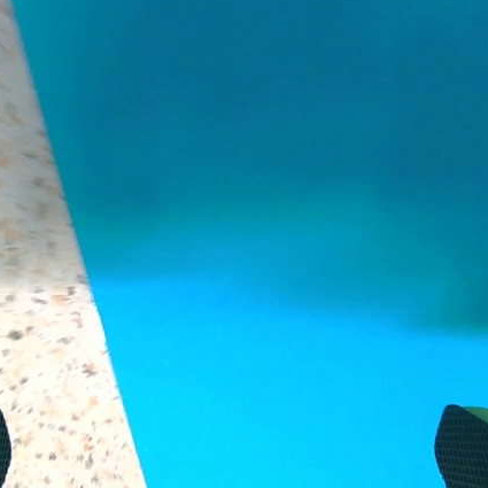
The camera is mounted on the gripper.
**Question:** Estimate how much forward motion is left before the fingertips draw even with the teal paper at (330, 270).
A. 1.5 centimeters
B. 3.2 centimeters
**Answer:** B

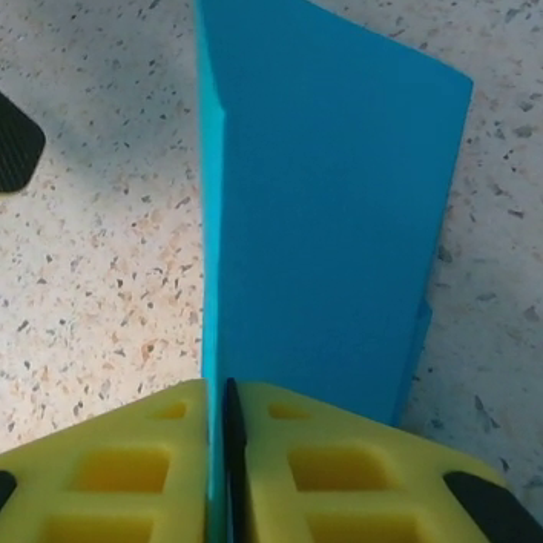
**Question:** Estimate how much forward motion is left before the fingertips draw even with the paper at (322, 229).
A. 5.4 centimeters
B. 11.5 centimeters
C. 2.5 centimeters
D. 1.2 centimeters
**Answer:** A

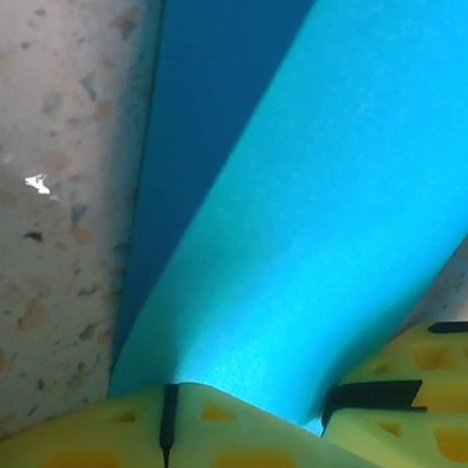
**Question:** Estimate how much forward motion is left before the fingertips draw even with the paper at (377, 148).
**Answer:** 2.5 centimeters

